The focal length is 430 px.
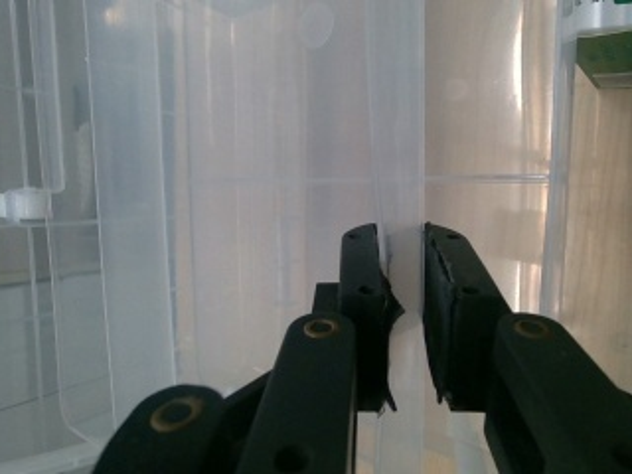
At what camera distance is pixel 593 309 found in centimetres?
22.5

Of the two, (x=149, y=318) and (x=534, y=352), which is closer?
(x=534, y=352)

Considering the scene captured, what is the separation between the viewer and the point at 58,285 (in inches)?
13.03

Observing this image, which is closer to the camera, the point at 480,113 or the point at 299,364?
the point at 299,364

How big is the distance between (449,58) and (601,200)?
0.129 m

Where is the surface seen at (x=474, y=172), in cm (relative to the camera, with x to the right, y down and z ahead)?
(10.3, -4.2, 26.9)

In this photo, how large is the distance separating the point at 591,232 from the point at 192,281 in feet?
0.757

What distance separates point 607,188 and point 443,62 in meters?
0.129

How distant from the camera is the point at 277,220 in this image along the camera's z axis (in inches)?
9.20

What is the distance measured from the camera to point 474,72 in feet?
0.862

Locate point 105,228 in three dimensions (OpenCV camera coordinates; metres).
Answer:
(-0.133, -0.006, 0.287)

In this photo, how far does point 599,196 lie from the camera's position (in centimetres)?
21.8

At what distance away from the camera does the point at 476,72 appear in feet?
0.860

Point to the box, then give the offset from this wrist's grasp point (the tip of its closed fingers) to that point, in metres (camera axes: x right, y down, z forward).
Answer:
(401, 198), offset (0.002, -0.017, 0.000)

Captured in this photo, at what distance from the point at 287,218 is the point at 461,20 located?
0.170 m

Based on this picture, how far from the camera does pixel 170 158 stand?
258 mm

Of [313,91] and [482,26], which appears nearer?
[313,91]

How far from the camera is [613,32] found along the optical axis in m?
0.134
